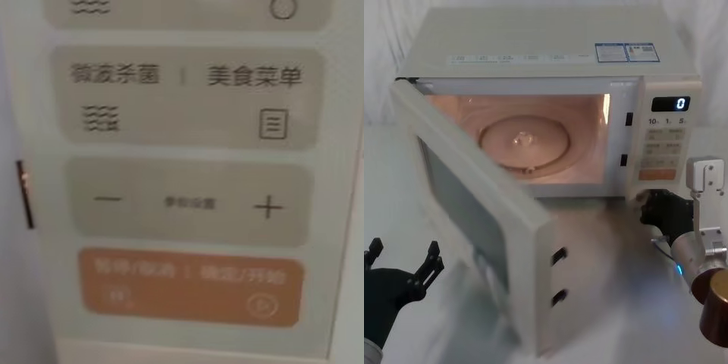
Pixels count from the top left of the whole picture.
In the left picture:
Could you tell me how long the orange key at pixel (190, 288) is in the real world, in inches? 2.3
